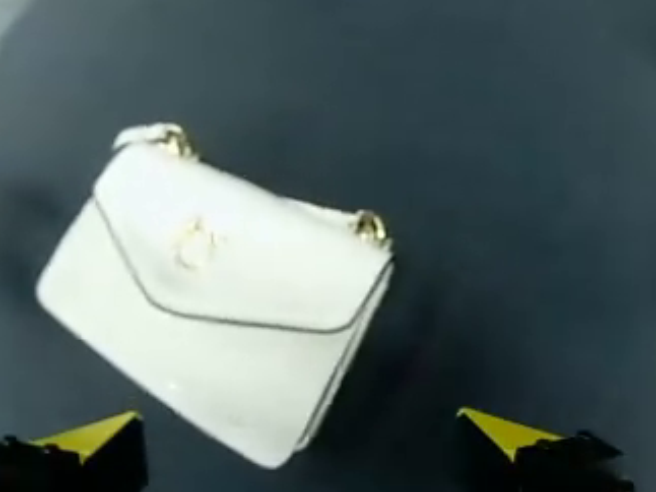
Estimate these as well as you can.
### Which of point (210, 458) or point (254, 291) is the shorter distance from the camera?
Looking at point (210, 458) and point (254, 291), the camera sits closer to point (254, 291).

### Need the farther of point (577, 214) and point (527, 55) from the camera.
Comparing how far point (577, 214) and point (527, 55) are from the camera, the farther is point (527, 55).

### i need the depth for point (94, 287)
Point (94, 287) sits 0.239 m from the camera.

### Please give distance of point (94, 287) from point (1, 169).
distance from point (94, 287) to point (1, 169) is roughly 0.276 m

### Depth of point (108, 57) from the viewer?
Looking through the camera, point (108, 57) is about 0.380 m away.

